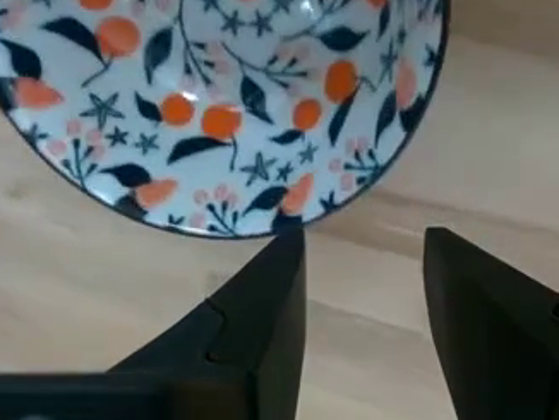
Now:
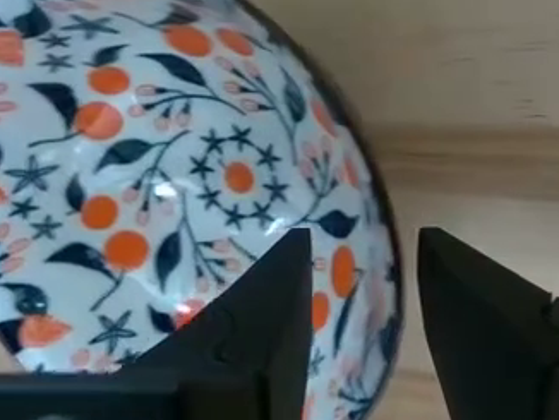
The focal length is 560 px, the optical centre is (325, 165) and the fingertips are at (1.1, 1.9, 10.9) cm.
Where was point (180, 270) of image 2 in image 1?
[169, 65]
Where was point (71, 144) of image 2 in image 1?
out of view
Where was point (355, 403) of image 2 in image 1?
[364, 171]
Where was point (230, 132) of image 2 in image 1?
out of view
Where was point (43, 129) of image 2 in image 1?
out of view
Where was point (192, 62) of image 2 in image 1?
out of view
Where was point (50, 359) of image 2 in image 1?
[42, 122]
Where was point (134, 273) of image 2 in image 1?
[123, 60]
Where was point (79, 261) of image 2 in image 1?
[72, 36]
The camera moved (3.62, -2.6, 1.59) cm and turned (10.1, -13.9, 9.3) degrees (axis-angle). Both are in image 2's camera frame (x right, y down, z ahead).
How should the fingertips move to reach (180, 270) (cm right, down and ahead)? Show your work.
In image 1: (169, 65)
Lens distortion: small
Without the rotation = (169, 65) rotated by (-10.1, 13.9, -9.3) degrees = (304, 181)
Shift in x = 304 - 180 = 124 px
Pixels from centre = 304 - 325 = -21 px
Depth = (focal length * move right - pixels from centre * move ahead) / shift = (560 * 3.62 - (-21) * 1.59) / 124 = (2027.2 - (-33.39)) / 124 = 2060.59 / 124 = 16.6 cm
Right of the camera = (x - centre x) * depth / focal length = (180 - 325) * 16.6 / 560 = -4.3 cm
Down from the camera = (y - centre y) * depth / focal length = (270 - 165) * 16.6 / 560 = 3.1 cm
Offset = (right, down, depth) - fingertips = (-4.3, 3.1, 16.6) - (1.1, 1.9, 10.9) = (-5.4, 1.2, 5.7) cm
Would the fingertips close on that exact spot? no
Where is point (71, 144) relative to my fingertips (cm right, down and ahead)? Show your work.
In image 1: out of view, so can't triangulate
Depth: about 15.5 cm
Right of the camera = (x - centre x) * depth / focal length = (71 - 325) * 15.5 / 560 = -7.0 cm
Down from the camera = (y - centre y) * depth / focal length = (144 - 165) * 15.5 / 560 = -0.6 cm
Offset = (right, down, depth) - fingertips = (-7.0, -0.6, 15.5) - (1.1, 1.9, 10.9) = (-8.1, -2.5, 4.6) cm
Would the fingertips close on that exact spot? no
